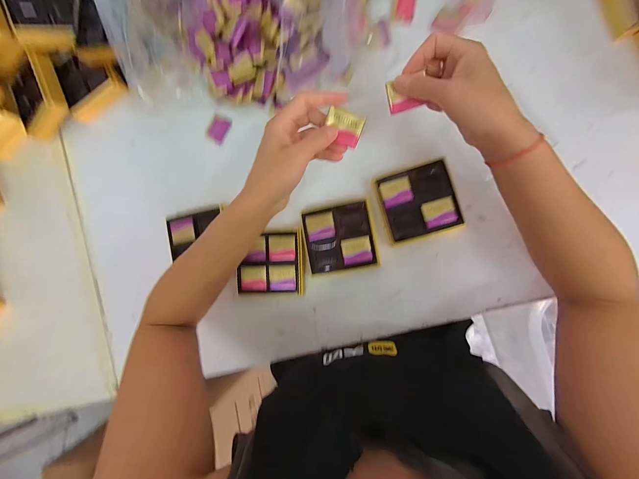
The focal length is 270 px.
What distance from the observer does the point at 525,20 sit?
1.215 ft

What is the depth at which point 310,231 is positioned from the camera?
382 millimetres

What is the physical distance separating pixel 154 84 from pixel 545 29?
1.831 feet

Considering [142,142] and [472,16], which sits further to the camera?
[142,142]

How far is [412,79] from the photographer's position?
0.264 meters

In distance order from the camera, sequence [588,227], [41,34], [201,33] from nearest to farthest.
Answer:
[588,227] → [201,33] → [41,34]

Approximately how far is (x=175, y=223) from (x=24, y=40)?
382 mm

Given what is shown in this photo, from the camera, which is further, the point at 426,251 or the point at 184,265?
the point at 426,251

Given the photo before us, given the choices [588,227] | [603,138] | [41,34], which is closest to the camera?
[588,227]

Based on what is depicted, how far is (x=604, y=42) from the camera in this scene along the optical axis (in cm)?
34.6

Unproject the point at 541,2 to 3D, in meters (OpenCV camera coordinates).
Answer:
(0.298, -0.318, 0.366)

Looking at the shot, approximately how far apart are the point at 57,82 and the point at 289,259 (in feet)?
1.630

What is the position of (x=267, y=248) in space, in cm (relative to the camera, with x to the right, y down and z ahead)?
(-7.5, 1.2, 39.3)

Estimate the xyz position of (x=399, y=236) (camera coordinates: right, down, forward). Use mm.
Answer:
(108, -4, 370)

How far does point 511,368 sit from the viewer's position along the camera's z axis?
738 millimetres

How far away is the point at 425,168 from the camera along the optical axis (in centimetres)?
36.5

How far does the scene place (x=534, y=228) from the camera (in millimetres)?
292

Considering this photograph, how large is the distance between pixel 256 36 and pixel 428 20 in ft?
0.807

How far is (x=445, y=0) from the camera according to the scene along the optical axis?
37.7 cm

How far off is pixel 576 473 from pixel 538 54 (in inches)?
18.11

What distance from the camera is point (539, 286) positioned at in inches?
13.86

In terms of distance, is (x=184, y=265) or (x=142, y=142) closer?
(x=184, y=265)

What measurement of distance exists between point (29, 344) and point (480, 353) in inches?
44.19
